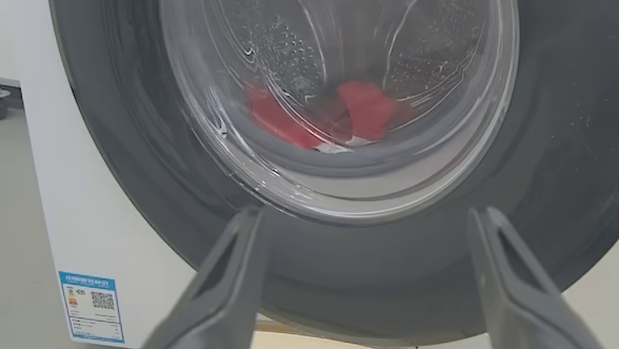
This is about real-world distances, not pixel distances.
[INFO] Euclidean distance the spot at pixel <130, 270> to the spot at pixel <60, 251>: 7.4 cm
[INFO] Euclidean distance the spot at pixel <81, 343> to the spot at pixel <30, 302>: 9.3 cm
[INFO] Euclidean distance the spot at pixel <74, 317> to the spot at pixel <0, 79>: 61.8 cm
[INFO] depth order the spot at pixel <30, 302> vs the spot at pixel <130, 270> - farther: the spot at pixel <30, 302>
[INFO] lens-to-spot at pixel <74, 317> distance: 62.5 cm
[INFO] camera proximity the spot at pixel <60, 251> vs the spot at pixel <0, 79>: the spot at pixel <60, 251>
[INFO] the spot at pixel <84, 332> distance to camera: 63.3 cm
